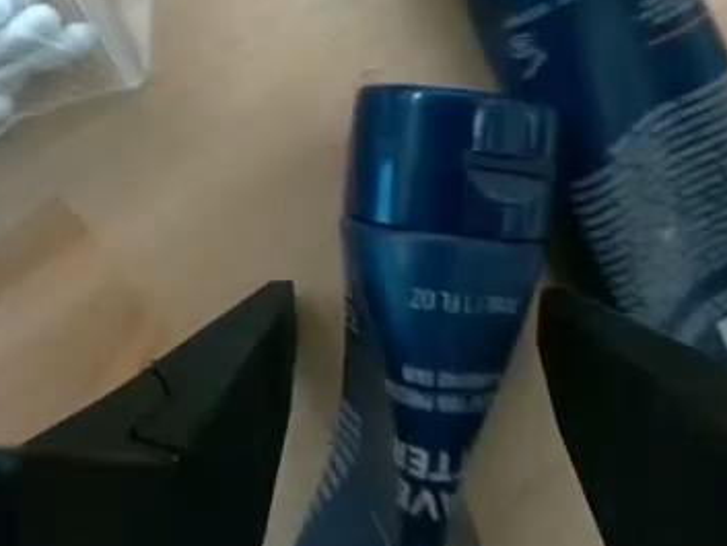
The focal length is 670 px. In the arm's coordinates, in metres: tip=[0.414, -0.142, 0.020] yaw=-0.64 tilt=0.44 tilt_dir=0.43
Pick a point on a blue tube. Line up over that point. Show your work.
Blue tube: at (449, 155)
Going straight down, the gripper lands at: (419, 312)
Gap right in the image ≈ -0.004 m
Gap up in the image ≈ 0.023 m
Image right, in the arm's axes = (cos(yaw), sin(yaw)) = (cos(-0.64), sin(-0.64)) = (0.802, -0.597)
Image up, in the arm's axes = (-sin(yaw), cos(yaw)) = (0.597, 0.802)
Move = gap right × image right + gap up × image up = -0.004 × (0.802, -0.597) + 0.023 × (0.597, 0.802) = (0.011, 0.021) m
Goal = tip + move = (0.414, -0.142) + (0.011, 0.021) = (0.425, -0.121) m
Distance to move = √(0.011² + 0.021²) = 0.024 m
Lined up before the move (within 0.02 m)? 0.024 ≥ 0.02, so no
